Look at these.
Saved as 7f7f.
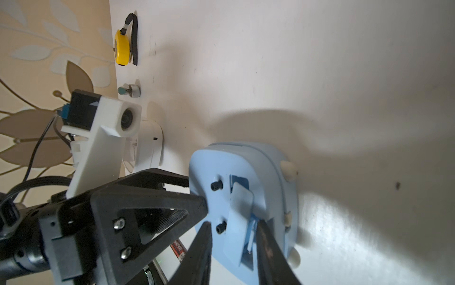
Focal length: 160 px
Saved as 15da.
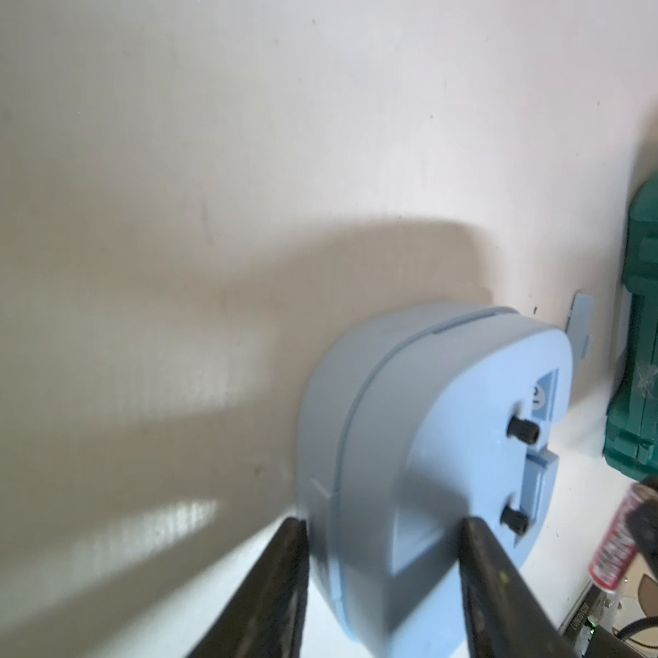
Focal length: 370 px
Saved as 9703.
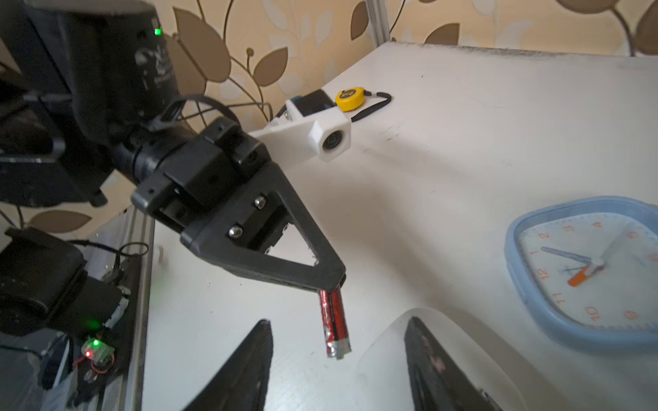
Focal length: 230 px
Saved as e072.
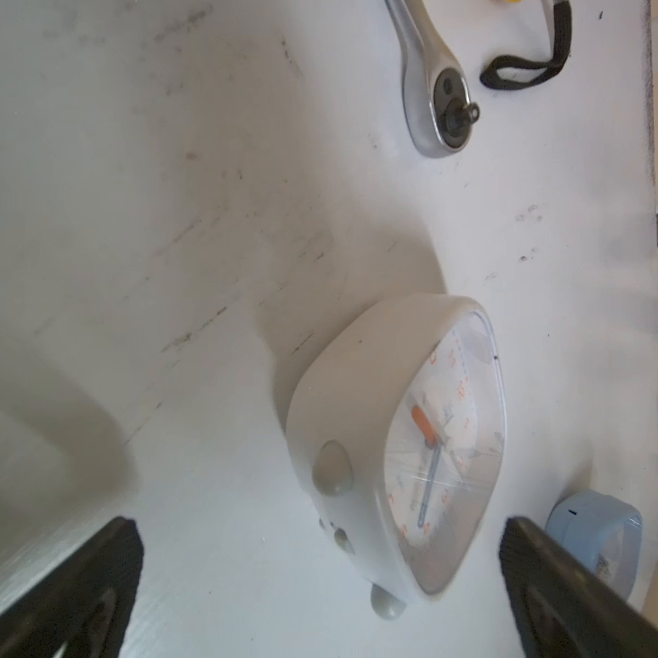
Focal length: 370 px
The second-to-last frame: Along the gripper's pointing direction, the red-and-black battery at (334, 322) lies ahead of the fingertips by 24 millimetres.
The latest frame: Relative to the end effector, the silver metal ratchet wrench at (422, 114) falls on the right.
